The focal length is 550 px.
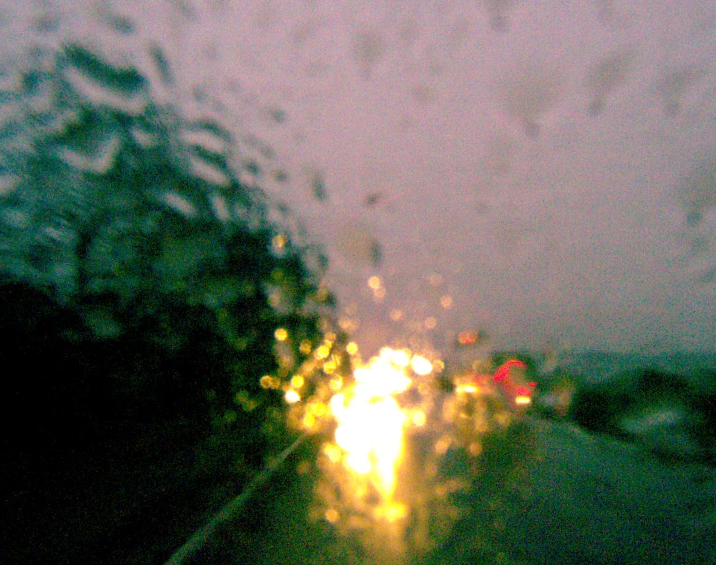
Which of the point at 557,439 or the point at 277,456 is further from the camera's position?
the point at 557,439

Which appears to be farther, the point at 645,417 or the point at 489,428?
the point at 645,417

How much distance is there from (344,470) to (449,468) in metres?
1.75

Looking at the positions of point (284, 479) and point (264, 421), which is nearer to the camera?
point (284, 479)

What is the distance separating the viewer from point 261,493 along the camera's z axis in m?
7.31

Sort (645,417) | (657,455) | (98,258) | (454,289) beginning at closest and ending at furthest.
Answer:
(454,289) < (657,455) < (98,258) < (645,417)

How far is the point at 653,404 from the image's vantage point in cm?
3409

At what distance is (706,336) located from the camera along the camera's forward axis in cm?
204

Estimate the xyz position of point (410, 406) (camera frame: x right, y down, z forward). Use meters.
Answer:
(2.28, 5.40, 23.63)

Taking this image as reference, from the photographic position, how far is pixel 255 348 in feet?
124

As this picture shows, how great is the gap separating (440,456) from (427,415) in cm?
921

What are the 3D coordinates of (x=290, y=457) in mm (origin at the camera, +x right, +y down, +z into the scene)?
(-1356, 3480, 10681)

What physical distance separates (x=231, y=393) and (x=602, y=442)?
23.4 metres

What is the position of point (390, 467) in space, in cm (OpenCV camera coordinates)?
(54, 310, 893)

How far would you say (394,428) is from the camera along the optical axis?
48.3ft

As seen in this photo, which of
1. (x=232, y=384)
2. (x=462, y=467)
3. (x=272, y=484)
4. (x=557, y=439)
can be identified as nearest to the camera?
(x=272, y=484)

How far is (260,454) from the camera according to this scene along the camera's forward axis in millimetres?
11374

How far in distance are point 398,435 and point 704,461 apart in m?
6.62

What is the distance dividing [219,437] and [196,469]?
20.1 ft

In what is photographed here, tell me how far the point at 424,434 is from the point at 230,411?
1582cm

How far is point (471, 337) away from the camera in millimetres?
2504

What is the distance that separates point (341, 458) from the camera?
10.2m

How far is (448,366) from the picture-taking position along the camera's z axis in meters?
2.69
